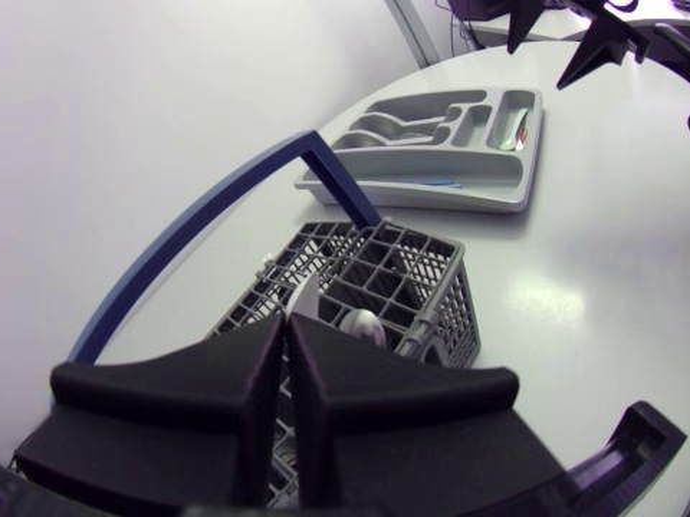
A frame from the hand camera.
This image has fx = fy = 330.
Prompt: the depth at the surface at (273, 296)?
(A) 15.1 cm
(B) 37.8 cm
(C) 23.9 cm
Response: C

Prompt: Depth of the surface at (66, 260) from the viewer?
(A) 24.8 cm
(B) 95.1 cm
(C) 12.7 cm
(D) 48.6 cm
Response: D

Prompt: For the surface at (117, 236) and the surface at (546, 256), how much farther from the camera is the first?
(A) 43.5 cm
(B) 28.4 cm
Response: B

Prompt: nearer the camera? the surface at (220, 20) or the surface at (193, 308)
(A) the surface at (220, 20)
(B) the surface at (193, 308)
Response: B

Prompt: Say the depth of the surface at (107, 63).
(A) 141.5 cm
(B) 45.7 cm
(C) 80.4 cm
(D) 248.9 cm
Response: B

